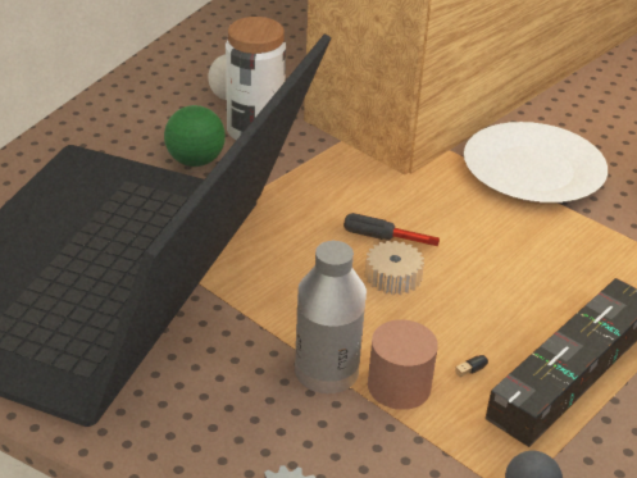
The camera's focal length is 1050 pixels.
What's the camera's distance to the surface at column 582, row 65 (centimetres)?
=> About 134.9 cm from the camera.
What distance is the bottle at column 330, row 321 from the camera at (centimetres)?
=> It's roughly 83.9 cm from the lens.
Depth ordering question: the plate at column 536, row 162 in front of the box at column 569, row 362 relative to the camera?
=> No.
Is the surface at column 358, row 313 less than 200 cm out from the lens?
=> Yes.
